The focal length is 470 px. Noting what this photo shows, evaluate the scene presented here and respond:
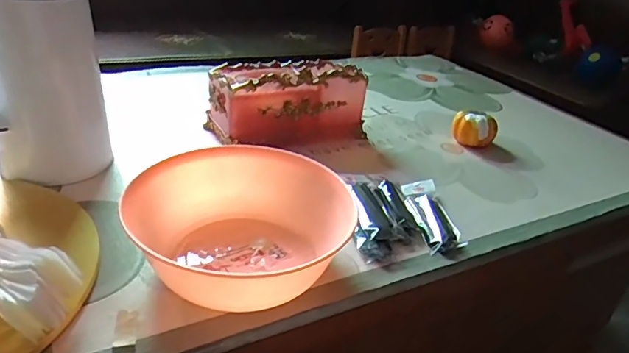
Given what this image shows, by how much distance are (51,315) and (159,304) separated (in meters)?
0.095

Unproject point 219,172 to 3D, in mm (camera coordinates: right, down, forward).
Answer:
(-119, -5, 592)

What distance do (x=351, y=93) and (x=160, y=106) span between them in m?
0.381

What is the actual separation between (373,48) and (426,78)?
78.1cm

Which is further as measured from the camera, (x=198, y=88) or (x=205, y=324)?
(x=198, y=88)

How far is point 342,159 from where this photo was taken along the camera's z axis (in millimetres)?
804

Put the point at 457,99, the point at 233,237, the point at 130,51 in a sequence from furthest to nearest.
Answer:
the point at 130,51 → the point at 457,99 → the point at 233,237

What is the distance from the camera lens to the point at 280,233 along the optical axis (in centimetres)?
58.6

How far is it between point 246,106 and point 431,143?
14.08 inches

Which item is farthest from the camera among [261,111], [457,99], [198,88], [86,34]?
[457,99]

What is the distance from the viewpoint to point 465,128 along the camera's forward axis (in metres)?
0.870

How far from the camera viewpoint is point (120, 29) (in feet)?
6.445

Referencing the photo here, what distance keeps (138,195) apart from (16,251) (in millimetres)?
133

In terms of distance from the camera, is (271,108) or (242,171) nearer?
(242,171)

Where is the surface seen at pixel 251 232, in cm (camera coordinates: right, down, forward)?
(-7.7, 6.9, 58.3)

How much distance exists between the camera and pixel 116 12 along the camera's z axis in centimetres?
192.8

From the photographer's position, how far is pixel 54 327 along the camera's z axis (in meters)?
0.422

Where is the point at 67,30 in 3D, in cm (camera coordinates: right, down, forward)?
(-31.7, -18.7, 60.9)

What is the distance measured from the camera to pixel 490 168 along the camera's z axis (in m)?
0.805

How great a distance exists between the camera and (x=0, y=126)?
589 millimetres

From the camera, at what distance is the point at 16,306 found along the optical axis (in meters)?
0.386

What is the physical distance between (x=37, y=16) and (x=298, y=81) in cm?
37.0

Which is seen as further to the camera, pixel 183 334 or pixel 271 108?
pixel 271 108
